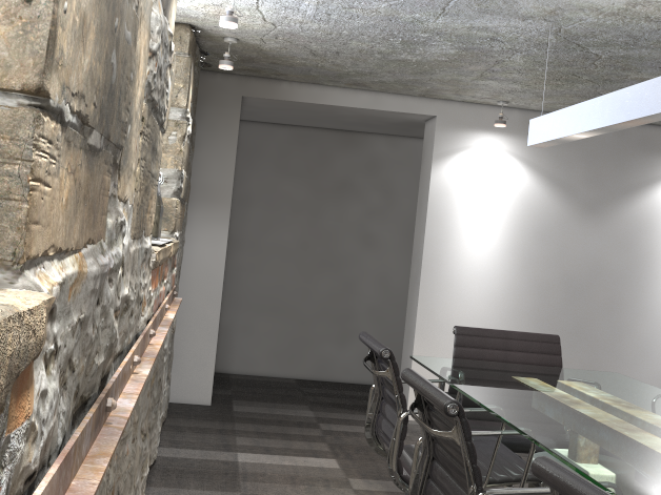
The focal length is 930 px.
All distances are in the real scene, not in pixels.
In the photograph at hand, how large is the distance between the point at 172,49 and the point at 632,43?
2.25 metres

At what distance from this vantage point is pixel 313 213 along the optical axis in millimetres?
7471

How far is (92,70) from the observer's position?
1.29m

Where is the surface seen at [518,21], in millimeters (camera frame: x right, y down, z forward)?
(792, -955, 3913)

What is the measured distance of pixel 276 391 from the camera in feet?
22.4

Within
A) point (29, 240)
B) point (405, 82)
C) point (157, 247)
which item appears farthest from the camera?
point (405, 82)

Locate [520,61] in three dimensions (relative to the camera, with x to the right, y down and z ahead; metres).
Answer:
(0.97, -0.95, 4.72)

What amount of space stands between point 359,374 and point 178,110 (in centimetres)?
351

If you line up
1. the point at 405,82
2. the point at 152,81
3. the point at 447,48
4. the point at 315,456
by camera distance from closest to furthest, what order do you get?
the point at 152,81, the point at 447,48, the point at 315,456, the point at 405,82

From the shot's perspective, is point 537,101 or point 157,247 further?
point 537,101

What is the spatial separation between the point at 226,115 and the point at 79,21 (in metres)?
4.92

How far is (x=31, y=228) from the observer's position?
3.35 ft

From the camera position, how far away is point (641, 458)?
88.4 inches

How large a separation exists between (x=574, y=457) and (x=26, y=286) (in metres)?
1.54

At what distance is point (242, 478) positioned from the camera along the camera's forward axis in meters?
4.37

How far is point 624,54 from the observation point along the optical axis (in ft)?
14.2

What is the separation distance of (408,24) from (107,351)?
274 centimetres

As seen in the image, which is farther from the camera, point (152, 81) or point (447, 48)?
point (447, 48)

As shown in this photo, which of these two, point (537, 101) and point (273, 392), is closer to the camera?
point (537, 101)

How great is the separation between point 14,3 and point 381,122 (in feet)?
19.3

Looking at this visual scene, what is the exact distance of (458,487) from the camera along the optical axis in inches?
88.5

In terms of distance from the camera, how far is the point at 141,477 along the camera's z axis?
365cm

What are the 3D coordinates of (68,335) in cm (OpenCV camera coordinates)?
(-37, 12, 132)
